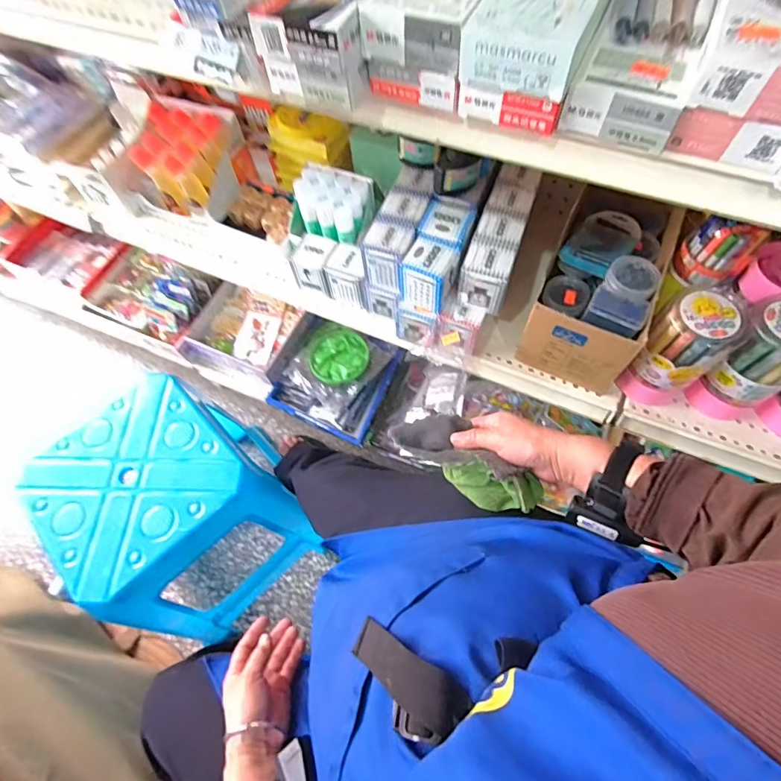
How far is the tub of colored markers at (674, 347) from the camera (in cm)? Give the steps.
Opposite edges: (732, 294), (631, 401)
Real size: about 16.8 cm
Size in the image = sqrt((732 - 631)^2 + (401 - 294)^2) = 147 px
Focal length: about 440 px
Distance = focal length * real size / size in the image = 440 * 16.8 / 147 = 50.3 cm
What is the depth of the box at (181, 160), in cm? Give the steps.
Opposite edges: (103, 172), (236, 172)
Real size: about 21.6 cm
Size in the image = 236 - 103 = 133 px
Distance = focal length * real size / size in the image = 440 * 21.6 / 133 = 71.5 cm
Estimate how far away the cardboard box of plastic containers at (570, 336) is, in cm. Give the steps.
Opposite edges: (634, 196), (567, 383)
Real size: about 25.6 cm
Size in the image = sqrt((634 - 567)^2 + (383 - 196)^2) = 199 px
Distance = focal length * real size / size in the image = 440 * 25.6 / 199 = 56.6 cm
